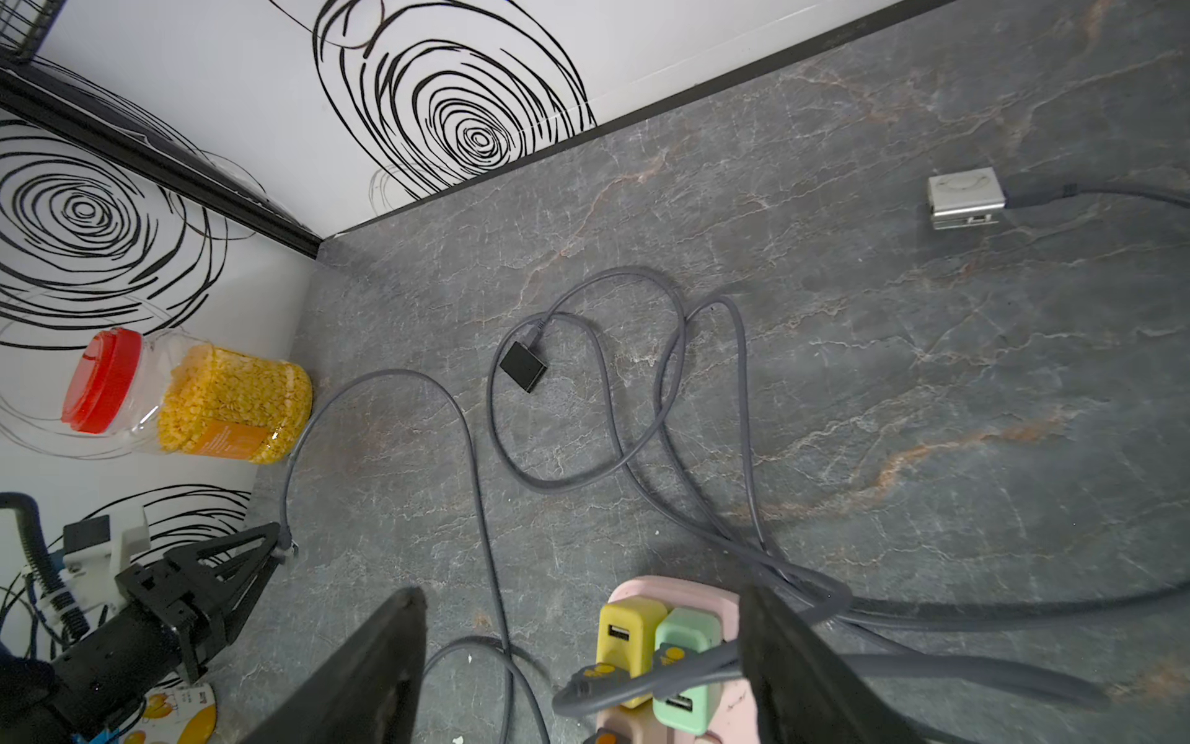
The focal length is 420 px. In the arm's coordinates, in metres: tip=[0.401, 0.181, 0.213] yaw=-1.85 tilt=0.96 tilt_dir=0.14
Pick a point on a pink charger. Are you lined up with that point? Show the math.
Pink charger: at (700, 600)
Spot straight below the gripper: (746, 572)
Offset right in the image ~ -0.021 m
Offset up in the image ~ -0.013 m
Image right, in the arm's axes = (cos(yaw), sin(yaw)) = (cos(-1.85), sin(-1.85)) = (-0.276, -0.961)
Image up, in the arm's axes = (-sin(yaw), cos(yaw)) = (0.961, -0.276)
Move = offset right * image right + offset up * image up = -0.021 * (-0.276, -0.961) + (-0.013) * (0.961, -0.276) = (-0.007, 0.024) m
Goal = tip + move = (0.401, 0.181) + (-0.007, 0.024) = (0.394, 0.205) m
Length of the move = sqrt((-0.007)**2 + 0.024**2) = 0.025 m
Lined up (within 0.02 m)? 0.025 >= 0.02, so no
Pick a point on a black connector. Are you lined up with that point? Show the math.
Black connector: at (522, 365)
Spot straight below the gripper: (746, 572)
Offset right in the image ~ -0.170 m
Offset up in the image ~ 0.155 m
Image right, in the arm's axes = (cos(yaw), sin(yaw)) = (cos(-1.85), sin(-1.85)) = (-0.276, -0.961)
Image up, in the arm's axes = (-sin(yaw), cos(yaw)) = (0.961, -0.276)
Move = offset right * image right + offset up * image up = -0.170 * (-0.276, -0.961) + 0.155 * (0.961, -0.276) = (0.196, 0.121) m
Goal = tip + move = (0.401, 0.181) + (0.196, 0.121) = (0.597, 0.302) m
Length of the move = sqrt(0.196**2 + 0.121**2) = 0.230 m
Lined up (within 0.02 m)? 0.230 >= 0.02, so no
